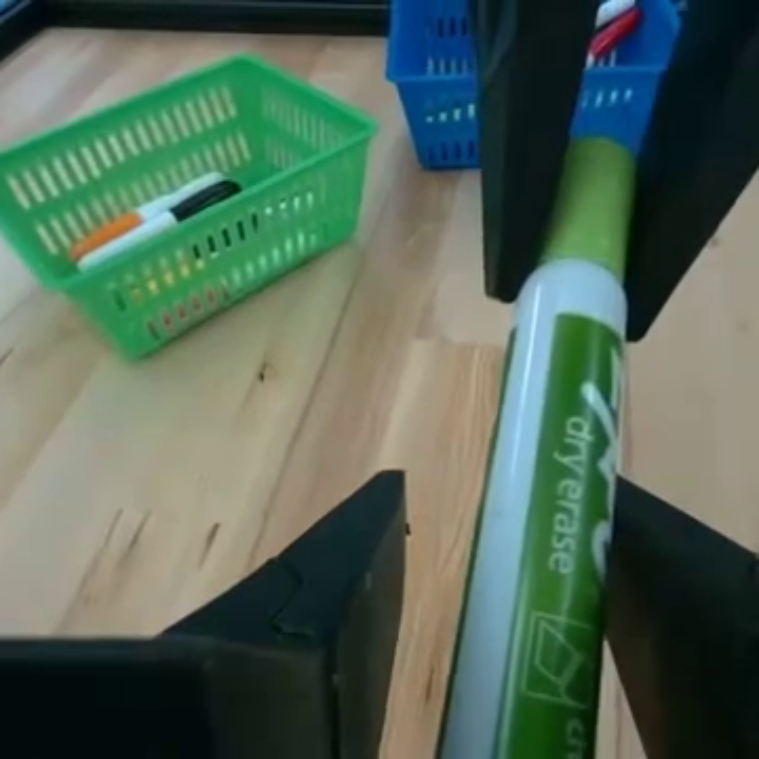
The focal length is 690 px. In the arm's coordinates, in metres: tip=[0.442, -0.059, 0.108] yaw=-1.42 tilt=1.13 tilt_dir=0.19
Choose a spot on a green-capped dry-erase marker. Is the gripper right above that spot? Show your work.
Green-capped dry-erase marker: pixel (519, 715)
Spot straight below the gripper: (499, 505)
Gap right in the image ≈ 0.000 m
Gap up in the image ≈ -0.038 m
Image right, in the arm's axes = (cos(yaw), sin(yaw)) = (cos(-1.42), sin(-1.42)) = (0.150, -0.989)
Image up, in the arm's axes = (-sin(yaw), cos(yaw)) = (0.989, 0.150)
Move = gap right × image right + gap up × image up = 0.000 × (0.150, -0.989) + (-0.038) × (0.989, 0.150) = (-0.038, -0.006) m
Target = tip + move = (0.442, -0.059) + (-0.038, -0.006) = (0.404, -0.065) m
Length of the move = √((-0.038)² + (-0.006)²) = 0.038 m
Lined up (within 0.02 m)? 0.038 ≥ 0.02, so no
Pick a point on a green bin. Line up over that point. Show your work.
Green bin: pixel (237, 119)
Spot straight below the gripper: (499, 505)
Gap right in the image ≈ -0.121 m
Gap up in the image ≈ 0.286 m
Image right, in the arm's axes = (cos(yaw), sin(yaw)) = (cos(-1.42), sin(-1.42)) = (0.150, -0.989)
Image up, in the arm's axes = (-sin(yaw), cos(yaw)) = (0.989, 0.150)
Move = gap right × image right + gap up × image up = -0.121 × (0.150, -0.989) + 0.286 × (0.989, 0.150) = (0.265, 0.163) m
Target = tip + move = (0.442, -0.059) + (0.265, 0.163) = (0.707, 0.104) m
Length of the move = √(0.265² + 0.163²) = 0.311 m
Lined up already (within 0.02 m)? 0.311 ≥ 0.02, so no
